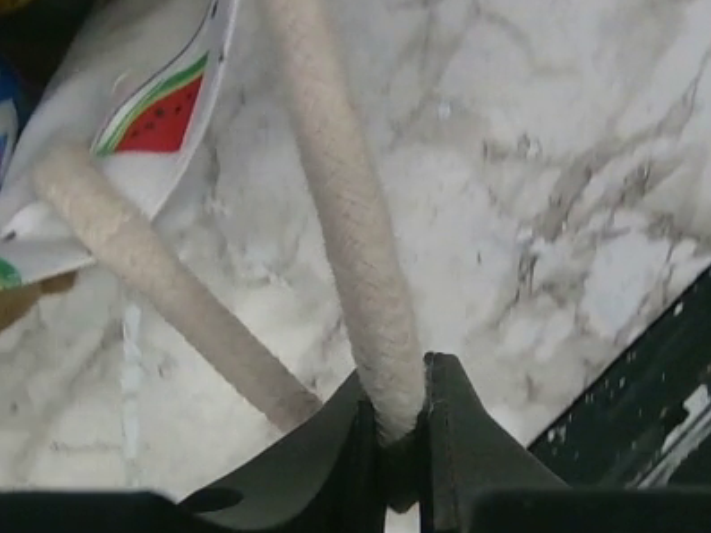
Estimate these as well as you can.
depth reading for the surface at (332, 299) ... 299 millimetres
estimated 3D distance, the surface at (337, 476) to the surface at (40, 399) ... 229 millimetres
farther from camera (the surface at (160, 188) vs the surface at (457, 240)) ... the surface at (457, 240)
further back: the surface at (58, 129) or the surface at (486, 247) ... the surface at (486, 247)
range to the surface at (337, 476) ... 83 millimetres
